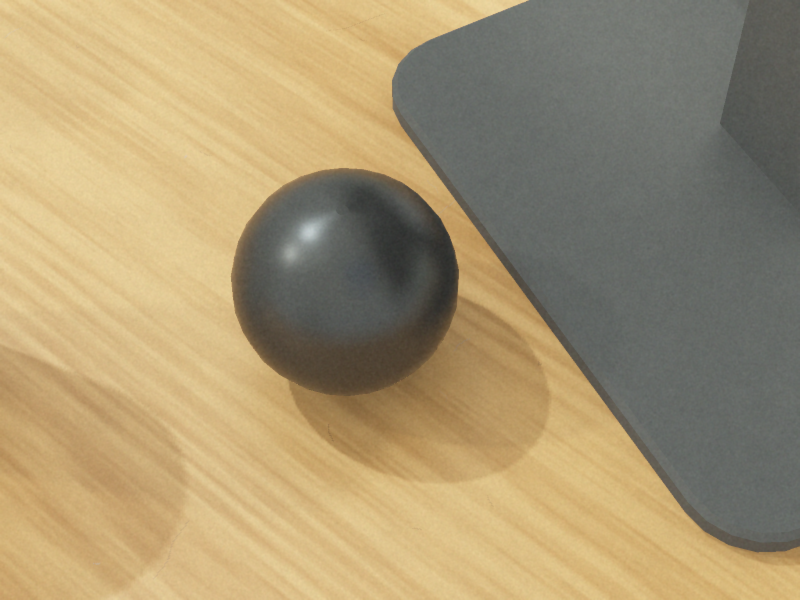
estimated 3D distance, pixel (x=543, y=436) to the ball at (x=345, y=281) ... 3.3 in
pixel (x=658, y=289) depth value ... 19.9 in
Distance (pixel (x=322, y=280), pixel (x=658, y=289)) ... 4.6 in
